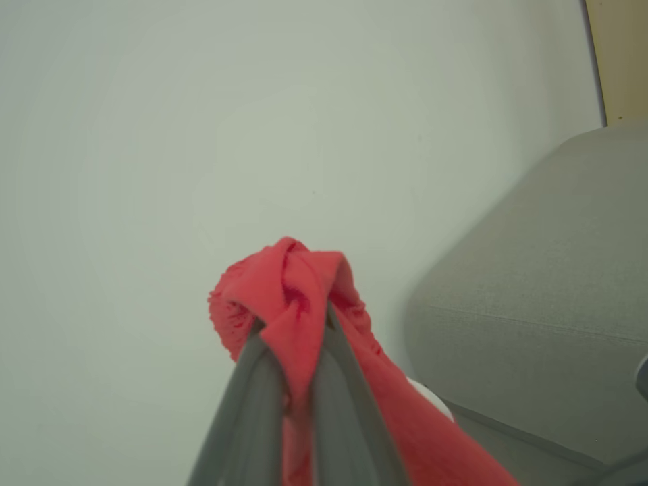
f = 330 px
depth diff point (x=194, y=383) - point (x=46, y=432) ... 11.1 cm
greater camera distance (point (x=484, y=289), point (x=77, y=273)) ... Point (x=484, y=289)
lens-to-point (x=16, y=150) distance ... 35.0 cm
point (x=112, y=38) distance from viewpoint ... 40.0 cm
